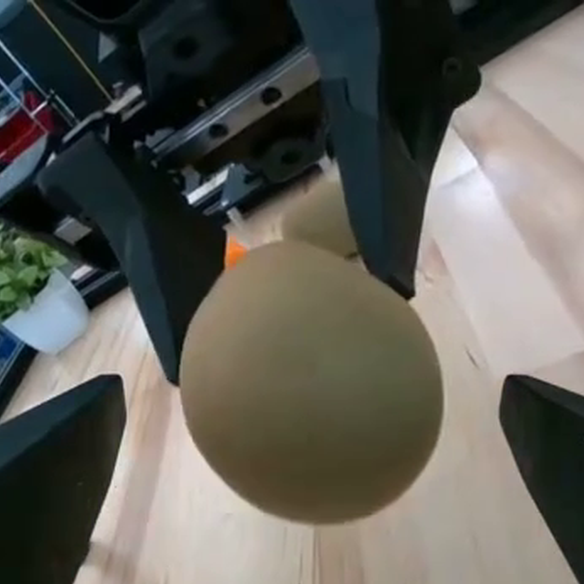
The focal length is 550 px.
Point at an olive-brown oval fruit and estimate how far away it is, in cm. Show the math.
Location: (314, 385)
Opposite edges: (199, 310), (421, 469)
Apparent size = sqrt((421 - 199)^2 + (469 - 310)^2) = 273 px
Actual size: about 4.8 cm
Depth = focal length * actual size / apparent size = 550 * 4.8 / 273 = 9.7 cm
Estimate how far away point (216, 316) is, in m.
0.097
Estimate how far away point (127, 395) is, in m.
0.446
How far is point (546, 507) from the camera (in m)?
0.094
